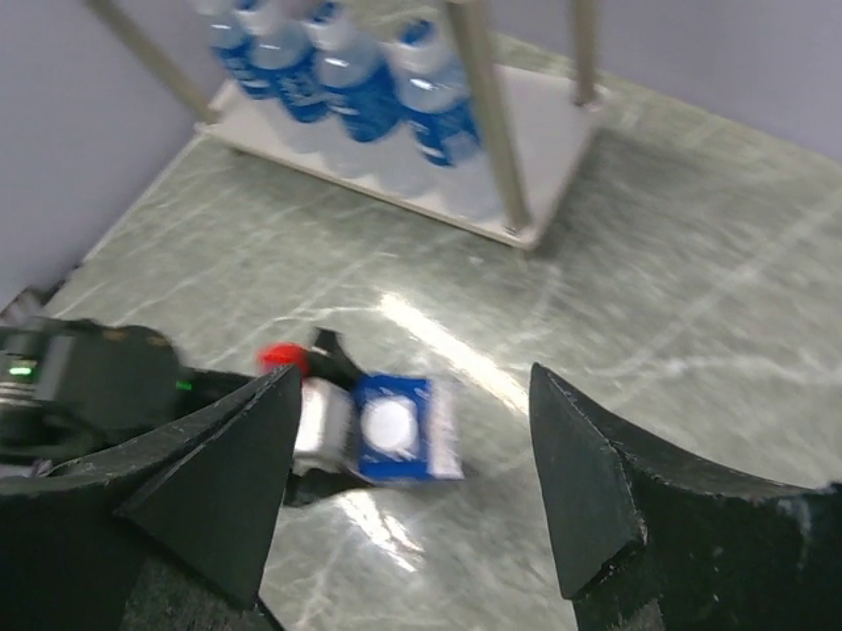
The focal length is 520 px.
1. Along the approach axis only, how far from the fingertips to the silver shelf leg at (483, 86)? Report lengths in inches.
9.8 inches from the fingertips.
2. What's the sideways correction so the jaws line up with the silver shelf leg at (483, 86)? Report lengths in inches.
1.5 inches to the right, approximately.
